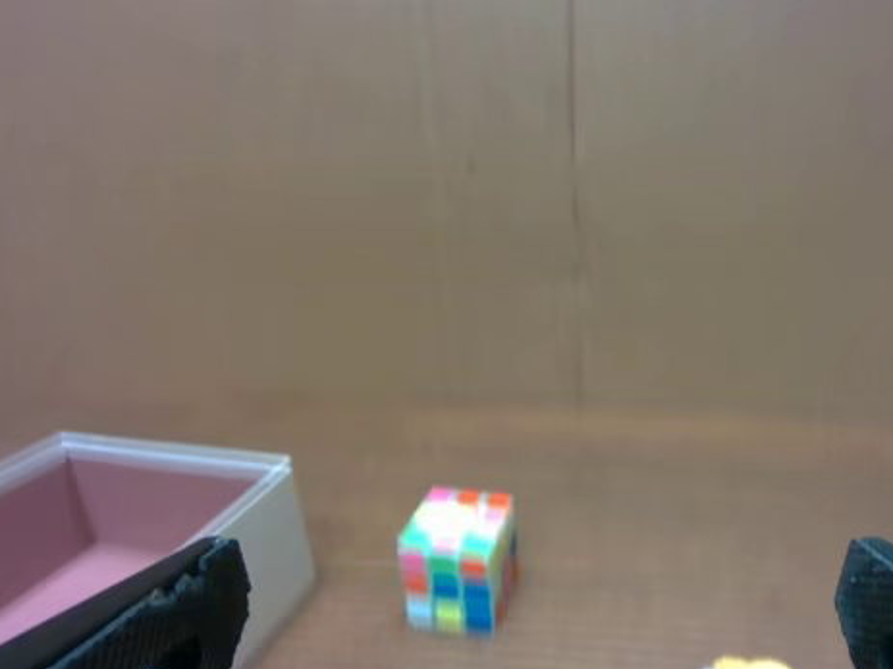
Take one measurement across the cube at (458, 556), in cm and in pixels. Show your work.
True span ≈ 8.4 cm
Endpoints: (458, 490), (458, 633)
Apparent span = 633 - 490 = 143 px
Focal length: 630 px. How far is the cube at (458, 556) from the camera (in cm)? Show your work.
Distance from the camera = focal length × true span / apparent span = 630 × 8.4 / 143 = 37.0 cm
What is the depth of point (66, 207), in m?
0.709
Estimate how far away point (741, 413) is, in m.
0.616
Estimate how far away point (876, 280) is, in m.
0.549
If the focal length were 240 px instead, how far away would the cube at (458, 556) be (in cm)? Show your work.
Distance from the camera = focal length × true span / apparent span = 240 × 8.4 / 143 = 14.1 cm
